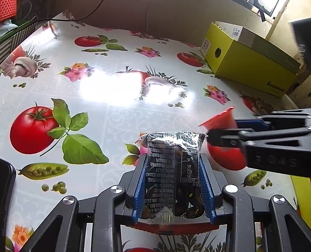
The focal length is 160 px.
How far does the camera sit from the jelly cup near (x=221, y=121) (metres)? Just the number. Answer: 0.160
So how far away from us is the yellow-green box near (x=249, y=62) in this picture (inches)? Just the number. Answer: 12.0
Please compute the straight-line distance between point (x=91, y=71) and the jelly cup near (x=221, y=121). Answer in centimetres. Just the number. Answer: 20.7
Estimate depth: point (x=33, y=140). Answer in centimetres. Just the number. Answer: 13.9
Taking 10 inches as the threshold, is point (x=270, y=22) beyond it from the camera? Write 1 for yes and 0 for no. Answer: 1
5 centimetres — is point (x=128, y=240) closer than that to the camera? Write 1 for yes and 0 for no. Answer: 0
